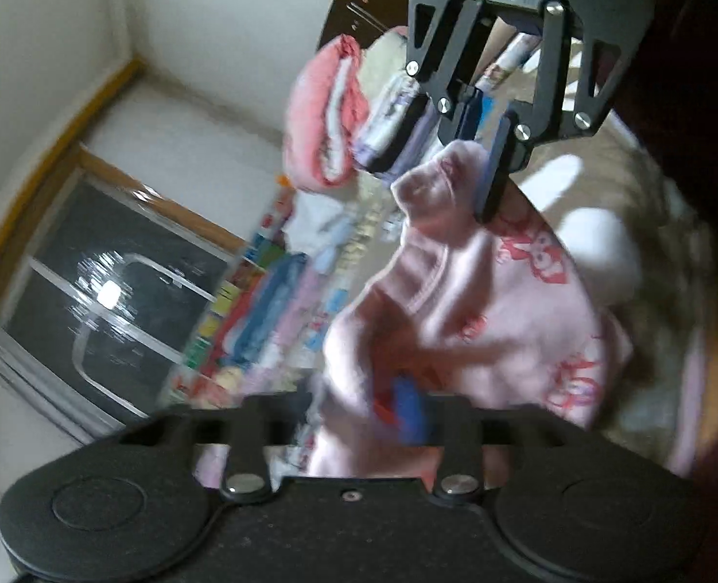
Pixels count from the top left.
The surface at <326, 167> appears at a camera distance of 1.17m.
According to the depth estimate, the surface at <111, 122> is 1.78m from the camera.
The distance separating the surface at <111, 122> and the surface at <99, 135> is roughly 0.12m.
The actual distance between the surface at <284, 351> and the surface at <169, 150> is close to 1.49m.
